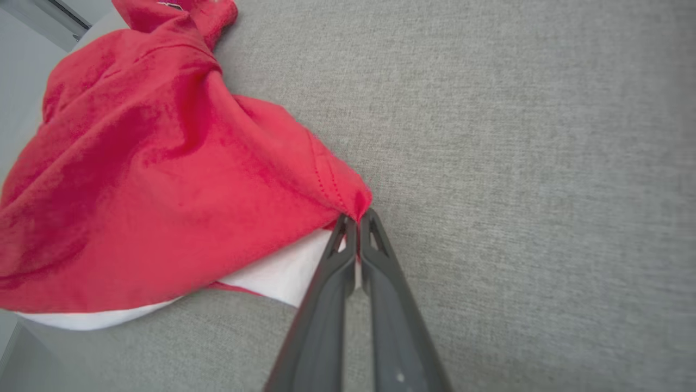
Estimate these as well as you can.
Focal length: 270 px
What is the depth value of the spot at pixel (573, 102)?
12.2 cm
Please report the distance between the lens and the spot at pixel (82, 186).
16.9 cm
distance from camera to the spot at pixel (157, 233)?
16.4 cm
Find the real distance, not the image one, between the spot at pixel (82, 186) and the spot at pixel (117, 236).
3.9 cm
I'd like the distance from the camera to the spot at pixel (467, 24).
15.6 cm
